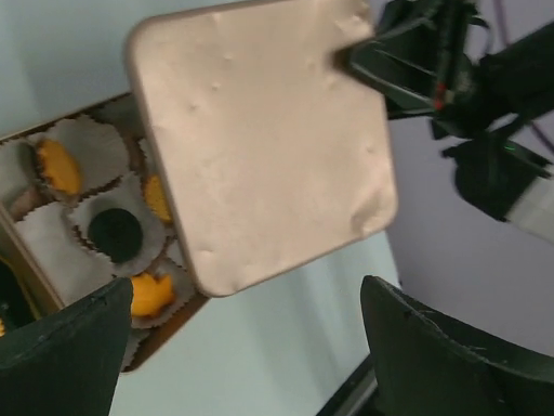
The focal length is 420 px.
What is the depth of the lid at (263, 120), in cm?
26.3
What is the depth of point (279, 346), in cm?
50.9
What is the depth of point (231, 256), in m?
0.275
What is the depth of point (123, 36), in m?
0.408
